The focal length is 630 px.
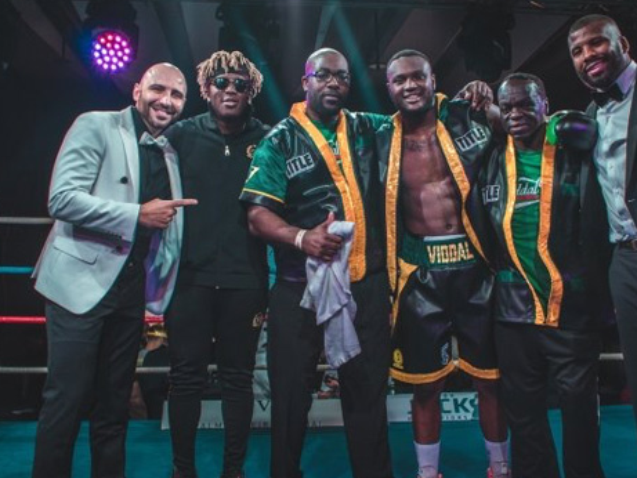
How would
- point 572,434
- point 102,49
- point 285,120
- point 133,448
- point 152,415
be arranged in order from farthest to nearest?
point 102,49, point 152,415, point 133,448, point 285,120, point 572,434

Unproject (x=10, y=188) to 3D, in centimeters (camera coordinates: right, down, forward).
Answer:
(-424, -69, 908)

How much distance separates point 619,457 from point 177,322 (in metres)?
2.22

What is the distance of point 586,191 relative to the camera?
210 centimetres

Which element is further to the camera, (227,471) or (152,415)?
(152,415)

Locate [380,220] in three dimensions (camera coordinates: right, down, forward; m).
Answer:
(0.24, -0.07, 2.38)

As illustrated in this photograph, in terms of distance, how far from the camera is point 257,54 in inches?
268

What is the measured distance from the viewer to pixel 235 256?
2.48 metres

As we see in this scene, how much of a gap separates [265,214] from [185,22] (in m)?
6.44

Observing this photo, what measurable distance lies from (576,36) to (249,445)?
2.64 meters

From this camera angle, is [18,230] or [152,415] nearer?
[152,415]

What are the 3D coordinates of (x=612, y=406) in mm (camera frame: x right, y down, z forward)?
(2015, 1150, 4118)

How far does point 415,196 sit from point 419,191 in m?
0.03

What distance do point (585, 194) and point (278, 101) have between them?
8020mm

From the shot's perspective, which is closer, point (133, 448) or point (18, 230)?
point (133, 448)

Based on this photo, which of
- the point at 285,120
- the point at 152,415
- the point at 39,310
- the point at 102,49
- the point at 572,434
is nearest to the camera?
the point at 572,434

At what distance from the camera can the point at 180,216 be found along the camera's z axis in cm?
246

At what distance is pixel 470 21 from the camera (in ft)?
19.7

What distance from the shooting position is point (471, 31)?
6.00 meters

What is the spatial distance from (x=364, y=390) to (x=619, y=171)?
1177 mm

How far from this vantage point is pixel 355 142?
7.96 feet

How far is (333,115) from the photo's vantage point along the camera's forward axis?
2425 millimetres

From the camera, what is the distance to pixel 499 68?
6.14 metres
